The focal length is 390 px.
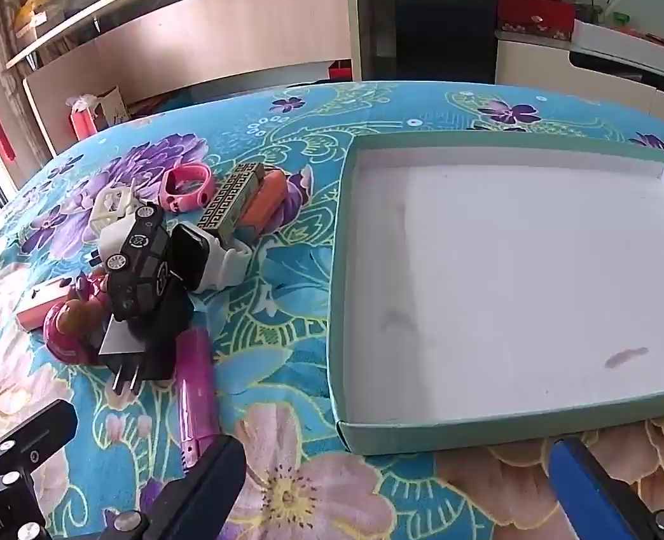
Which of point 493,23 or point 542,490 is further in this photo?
point 493,23

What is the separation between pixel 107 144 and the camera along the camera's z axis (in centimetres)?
49.8

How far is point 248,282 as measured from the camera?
23.5cm

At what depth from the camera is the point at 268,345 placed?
0.195 metres

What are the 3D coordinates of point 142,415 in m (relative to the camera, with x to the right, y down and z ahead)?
(-0.101, 0.070, 0.175)

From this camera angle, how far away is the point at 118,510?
13.9 centimetres

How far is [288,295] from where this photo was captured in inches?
8.63

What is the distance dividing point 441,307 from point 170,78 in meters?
1.744

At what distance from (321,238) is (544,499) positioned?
0.197 m

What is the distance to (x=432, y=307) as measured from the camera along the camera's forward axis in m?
0.195

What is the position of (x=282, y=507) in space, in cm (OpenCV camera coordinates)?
(-2.3, 9.3, 13.5)

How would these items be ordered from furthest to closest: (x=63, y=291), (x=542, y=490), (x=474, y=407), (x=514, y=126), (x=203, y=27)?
(x=203, y=27), (x=514, y=126), (x=63, y=291), (x=474, y=407), (x=542, y=490)

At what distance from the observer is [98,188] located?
0.389m

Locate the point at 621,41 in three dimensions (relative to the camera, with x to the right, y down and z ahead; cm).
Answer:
(97.7, -90.8, 95.2)

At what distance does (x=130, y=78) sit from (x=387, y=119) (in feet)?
5.442

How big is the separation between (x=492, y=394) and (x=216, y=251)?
6.18 inches

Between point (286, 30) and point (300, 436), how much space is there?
5.028 feet

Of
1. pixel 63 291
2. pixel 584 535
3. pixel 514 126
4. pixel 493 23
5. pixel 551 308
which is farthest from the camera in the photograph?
pixel 493 23

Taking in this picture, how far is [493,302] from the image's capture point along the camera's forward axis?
7.49 inches

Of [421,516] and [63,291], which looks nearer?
[421,516]

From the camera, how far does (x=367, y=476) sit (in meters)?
0.140

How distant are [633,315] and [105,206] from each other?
0.400m

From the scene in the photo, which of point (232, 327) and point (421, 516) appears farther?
point (232, 327)
